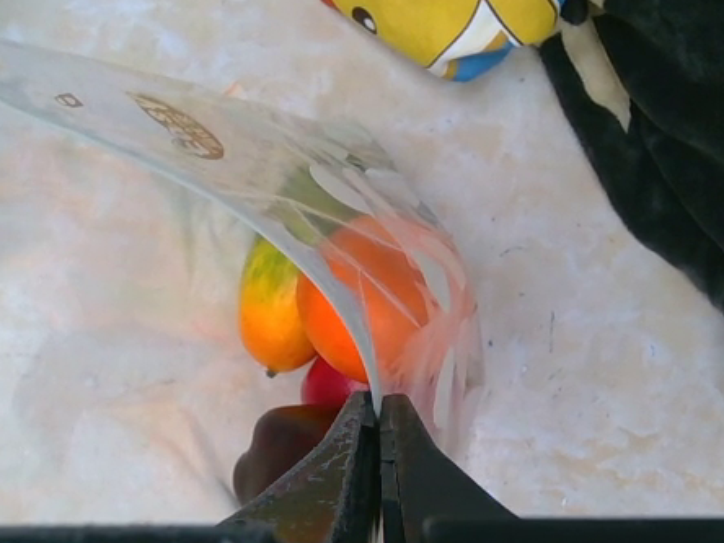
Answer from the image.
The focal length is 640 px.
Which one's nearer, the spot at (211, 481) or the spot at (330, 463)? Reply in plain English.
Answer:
Looks like the spot at (330, 463).
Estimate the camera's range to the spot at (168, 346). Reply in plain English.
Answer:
The spot at (168, 346) sits about 37.4 centimetres away.
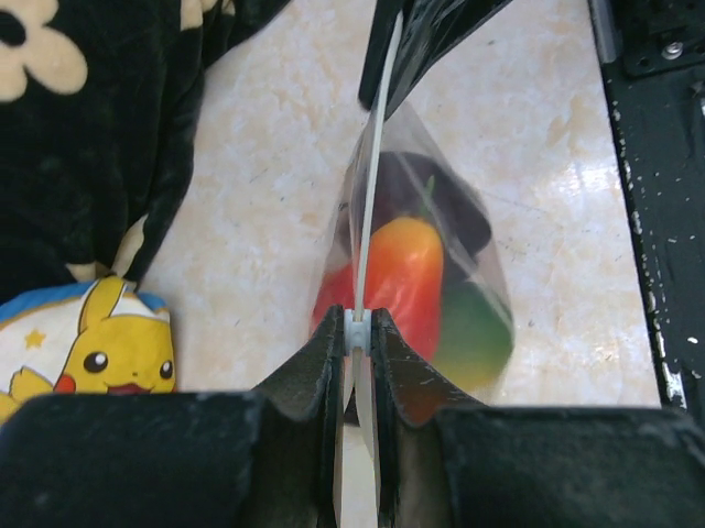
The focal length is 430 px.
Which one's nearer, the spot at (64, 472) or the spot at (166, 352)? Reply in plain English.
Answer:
Looks like the spot at (64, 472).
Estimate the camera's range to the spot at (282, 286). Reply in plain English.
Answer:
The spot at (282, 286) sits about 42.2 centimetres away.
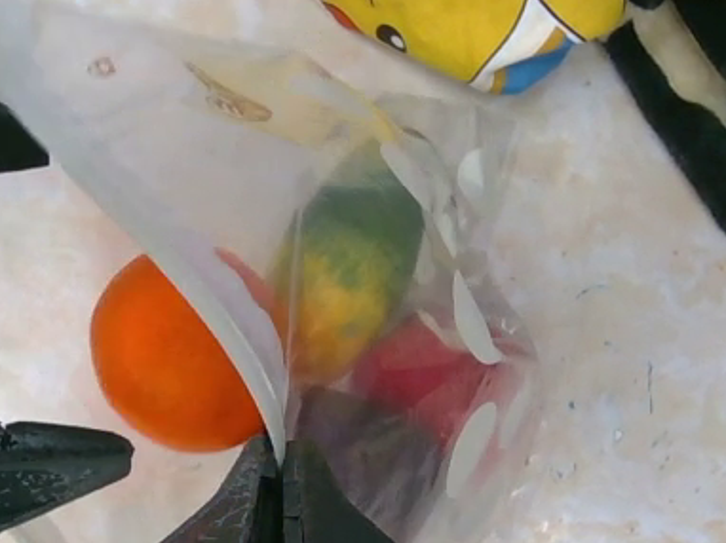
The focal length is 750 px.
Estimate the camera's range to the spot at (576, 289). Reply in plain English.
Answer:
The spot at (576, 289) sits about 38.2 centimetres away.
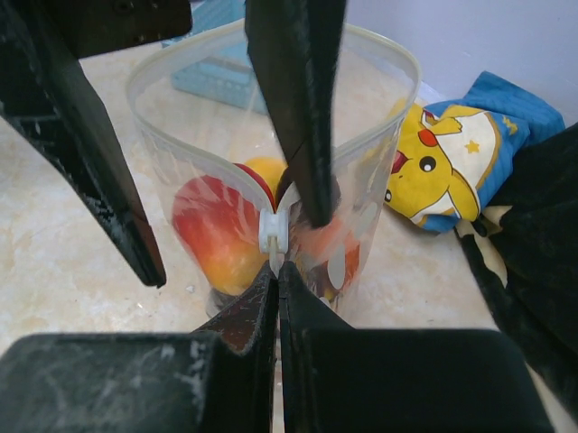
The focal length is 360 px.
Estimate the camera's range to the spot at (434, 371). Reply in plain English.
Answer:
The spot at (434, 371) sits about 3.2 centimetres away.
